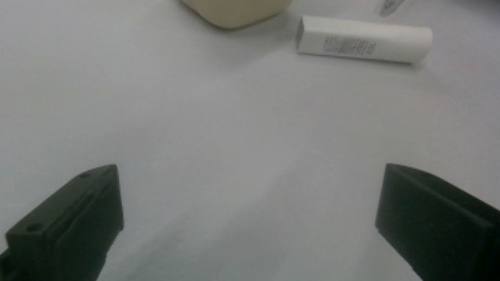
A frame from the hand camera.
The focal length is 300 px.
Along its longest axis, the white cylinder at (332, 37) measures 9.1 cm.
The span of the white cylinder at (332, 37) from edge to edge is 2.4 cm.
